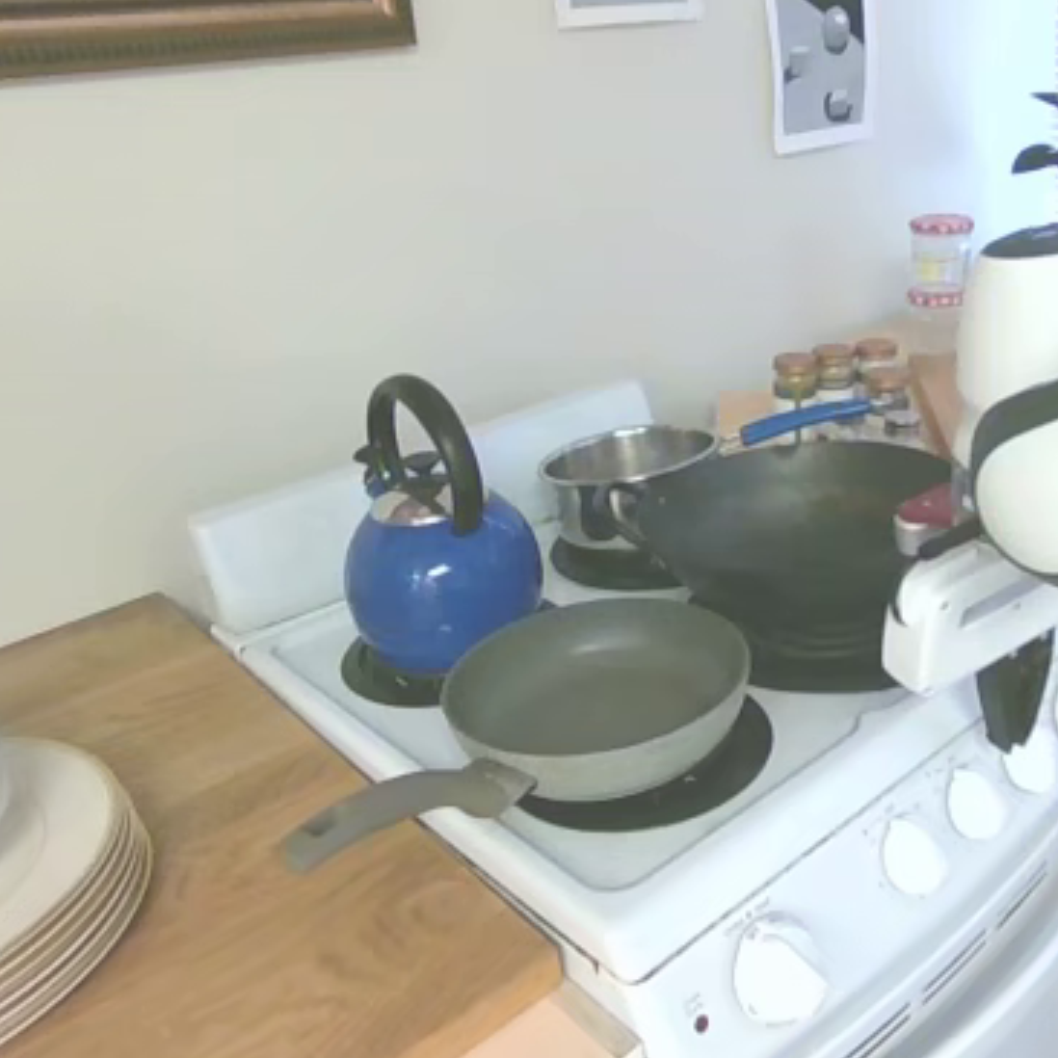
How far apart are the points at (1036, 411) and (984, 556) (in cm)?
17.4
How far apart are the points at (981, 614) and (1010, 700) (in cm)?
9.6
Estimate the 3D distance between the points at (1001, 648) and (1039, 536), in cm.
20.0
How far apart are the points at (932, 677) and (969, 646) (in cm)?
3.1
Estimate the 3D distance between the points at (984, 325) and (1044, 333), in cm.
3.3
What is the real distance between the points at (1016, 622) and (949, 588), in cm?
7.5
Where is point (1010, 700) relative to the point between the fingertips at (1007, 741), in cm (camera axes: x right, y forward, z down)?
-1.0, -3.8, -3.5
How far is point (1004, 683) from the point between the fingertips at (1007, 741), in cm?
6.9
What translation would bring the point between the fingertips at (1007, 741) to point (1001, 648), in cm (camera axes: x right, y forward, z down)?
-2.8, -7.9, -7.4
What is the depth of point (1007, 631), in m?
0.68
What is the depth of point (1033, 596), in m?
0.69
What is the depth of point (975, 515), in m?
0.65
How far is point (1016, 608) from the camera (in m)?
0.68
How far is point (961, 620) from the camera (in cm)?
65.8
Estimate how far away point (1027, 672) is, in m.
0.73
